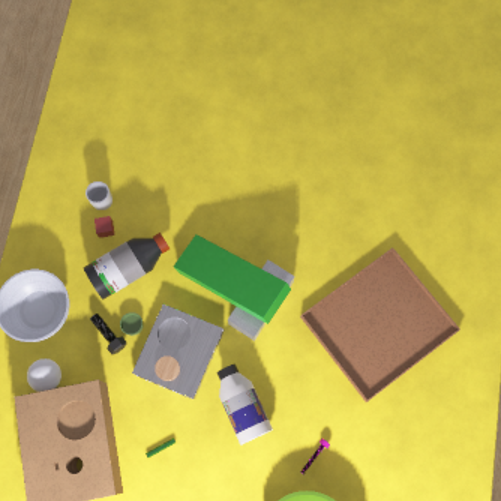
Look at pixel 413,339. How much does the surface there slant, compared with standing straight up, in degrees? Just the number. 90
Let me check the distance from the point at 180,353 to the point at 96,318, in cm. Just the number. 13.7
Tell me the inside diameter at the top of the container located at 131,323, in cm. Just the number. 3.1
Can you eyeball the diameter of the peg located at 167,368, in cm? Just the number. 3.5
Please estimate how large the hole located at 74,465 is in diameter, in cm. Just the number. 2.3
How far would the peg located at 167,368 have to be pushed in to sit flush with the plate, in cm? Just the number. 1.3
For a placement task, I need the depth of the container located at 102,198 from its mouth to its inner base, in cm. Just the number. 3.0
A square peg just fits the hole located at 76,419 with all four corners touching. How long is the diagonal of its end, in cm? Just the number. 5.4
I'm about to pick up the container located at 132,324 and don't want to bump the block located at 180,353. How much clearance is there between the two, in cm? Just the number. 1.6
